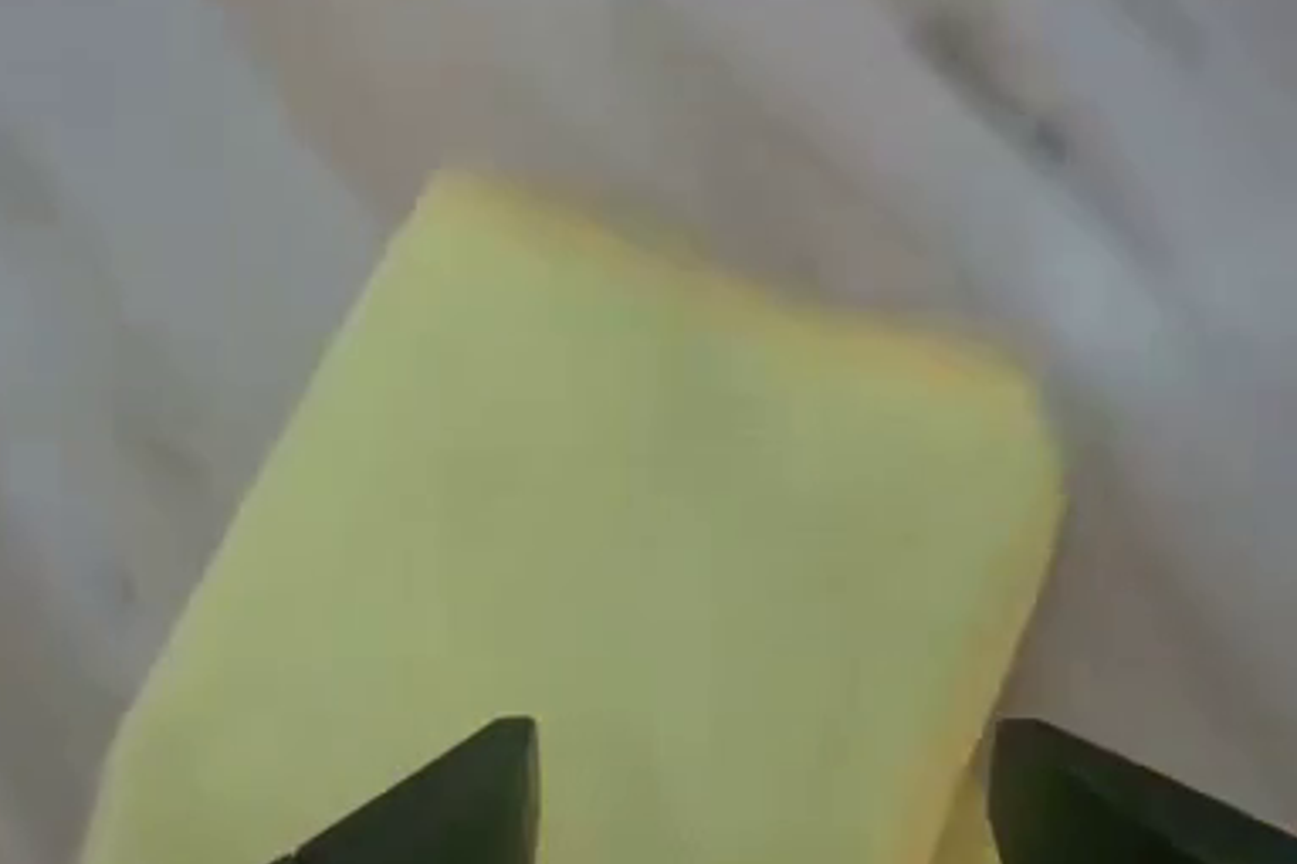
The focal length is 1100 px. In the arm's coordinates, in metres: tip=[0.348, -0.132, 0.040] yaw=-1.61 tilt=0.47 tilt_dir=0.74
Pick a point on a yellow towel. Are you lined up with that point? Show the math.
Yellow towel: at (651, 506)
Where the gripper would land: (841, 700)
Offset right in the image ≈ -0.027 m
Offset up in the image ≈ 0.026 m
Image right, in the arm's axes = (cos(yaw), sin(yaw)) = (cos(-1.61), sin(-1.61)) = (-0.039, -0.999)
Image up, in the arm's axes = (-sin(yaw), cos(yaw)) = (0.999, -0.039)
Move = offset right × image right + offset up × image up = -0.027 × (-0.039, -0.999) + 0.026 × (0.999, -0.039) = (0.027, 0.026) m
New position = tip + move = (0.348, -0.132) + (0.027, 0.026) = (0.375, -0.106) m
Length of the move = √(0.027² + 0.026²) = 0.037 m
Lined up (within 0.02 m)? 0.037 ≥ 0.02, so no
